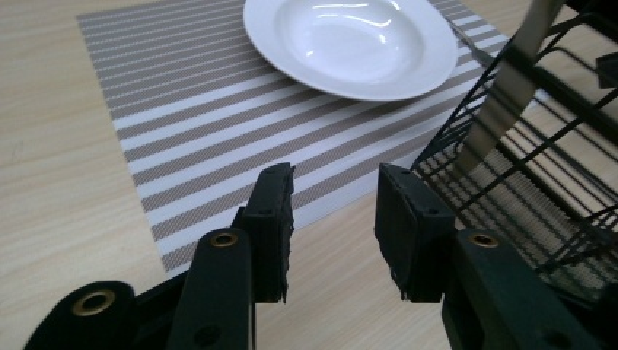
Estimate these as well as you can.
Tell me the distance from the viewpoint to the surface at [340, 59]. Use cm.
Answer: 32.0
How far off is the surface at [44, 257] from whoever took this picture, in cm?
Answer: 19.4
Find the depth of the surface at [319, 80]. Use cm.
Answer: 26.4
Quick one: depth of the surface at [451, 107], in cm?
Answer: 31.7
Report the depth value at the surface at [386, 67]. Use cm.
Answer: 32.2
Which is farther away in this picture, the surface at [349, 200] or the surface at [114, 48]?
Answer: surface at [114, 48]
